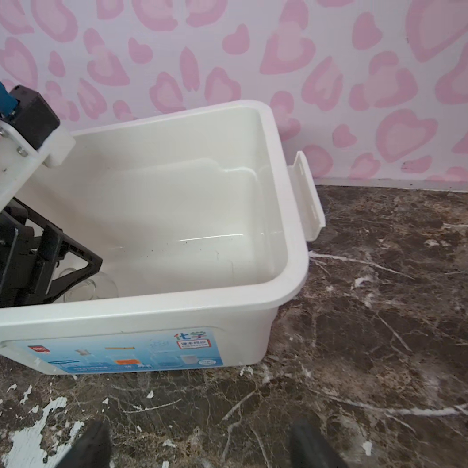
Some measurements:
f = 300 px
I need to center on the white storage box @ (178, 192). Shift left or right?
left
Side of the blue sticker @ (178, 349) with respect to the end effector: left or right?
left
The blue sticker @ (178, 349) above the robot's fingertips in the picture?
yes
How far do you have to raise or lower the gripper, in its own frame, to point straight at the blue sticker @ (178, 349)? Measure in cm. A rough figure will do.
10 cm down
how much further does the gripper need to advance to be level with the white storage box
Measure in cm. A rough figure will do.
33 cm
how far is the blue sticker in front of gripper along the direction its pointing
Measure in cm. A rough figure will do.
16 cm
